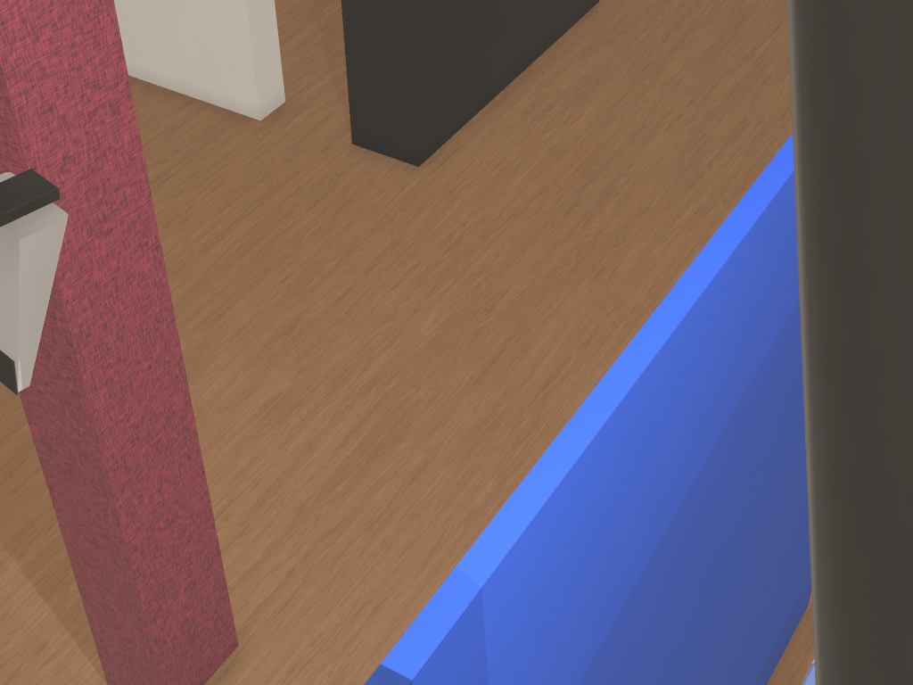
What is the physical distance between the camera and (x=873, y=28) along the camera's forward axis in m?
0.287

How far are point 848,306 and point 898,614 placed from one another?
10.3 centimetres

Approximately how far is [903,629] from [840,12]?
0.183m

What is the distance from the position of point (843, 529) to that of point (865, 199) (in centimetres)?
11.2

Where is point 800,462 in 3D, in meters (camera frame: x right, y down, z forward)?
(0.381, 0.133, 1.565)

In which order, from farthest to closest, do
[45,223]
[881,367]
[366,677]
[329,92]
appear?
[329,92] > [366,677] > [45,223] > [881,367]

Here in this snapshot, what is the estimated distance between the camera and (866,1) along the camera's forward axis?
284 millimetres

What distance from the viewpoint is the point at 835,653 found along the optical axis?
42.6cm

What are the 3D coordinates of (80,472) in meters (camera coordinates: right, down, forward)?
(-0.434, 0.150, 1.633)

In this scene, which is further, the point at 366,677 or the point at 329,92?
the point at 329,92

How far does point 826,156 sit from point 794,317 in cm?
97.8

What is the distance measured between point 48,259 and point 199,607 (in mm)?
1390

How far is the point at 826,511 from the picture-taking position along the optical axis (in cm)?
39.3

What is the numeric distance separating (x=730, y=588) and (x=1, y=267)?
1050 mm

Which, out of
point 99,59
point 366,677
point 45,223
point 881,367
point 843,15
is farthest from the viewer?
point 366,677

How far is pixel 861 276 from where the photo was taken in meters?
0.327

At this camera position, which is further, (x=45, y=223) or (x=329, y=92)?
(x=329, y=92)

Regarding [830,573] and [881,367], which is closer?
[881,367]

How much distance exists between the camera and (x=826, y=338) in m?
0.353

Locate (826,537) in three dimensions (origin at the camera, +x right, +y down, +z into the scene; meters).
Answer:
(0.105, 0.055, 0.399)

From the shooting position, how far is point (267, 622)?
205.3cm

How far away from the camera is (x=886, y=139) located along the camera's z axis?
0.300 meters

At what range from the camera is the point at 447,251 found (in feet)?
8.861
